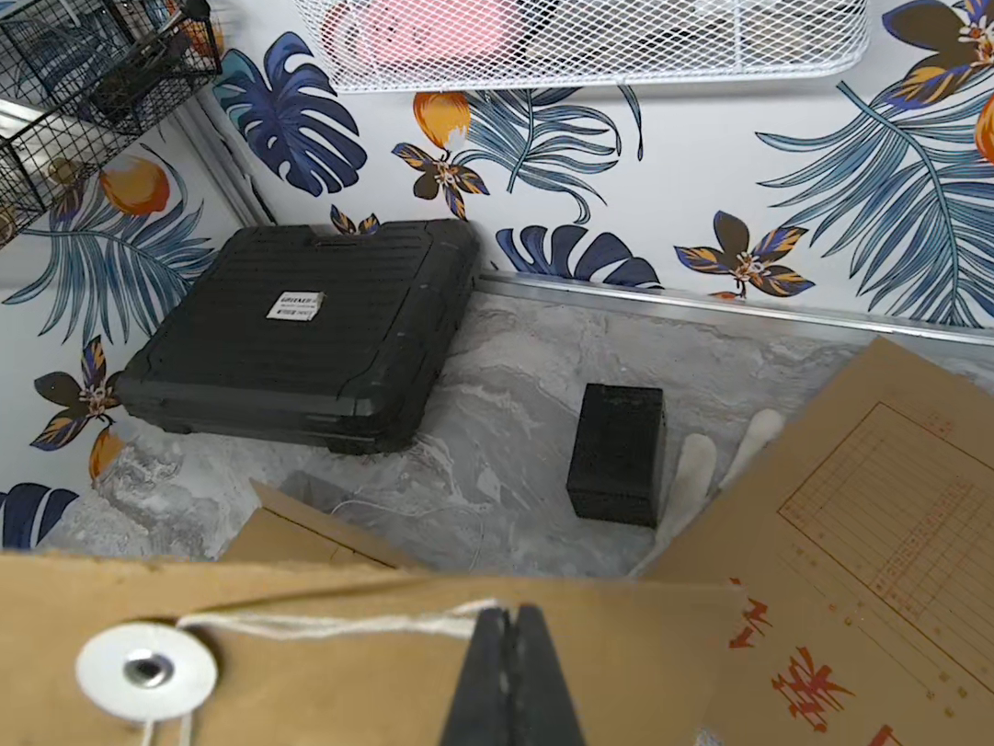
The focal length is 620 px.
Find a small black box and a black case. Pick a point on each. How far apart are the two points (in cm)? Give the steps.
Small black box: at (619, 444), depth ≈ 52.4 cm
Black case: at (331, 379), depth ≈ 61.8 cm
Offset across the image ≈ 27.5 cm
Depth offset = 61.8 - 52.4 = 9.4 cm
Straight-line distance = √(offset across the image² + depth offset²) = √(27.5² + 9.4²) = 29.1 cm
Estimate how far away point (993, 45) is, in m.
0.425
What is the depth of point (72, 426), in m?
0.746
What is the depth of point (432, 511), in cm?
57.5
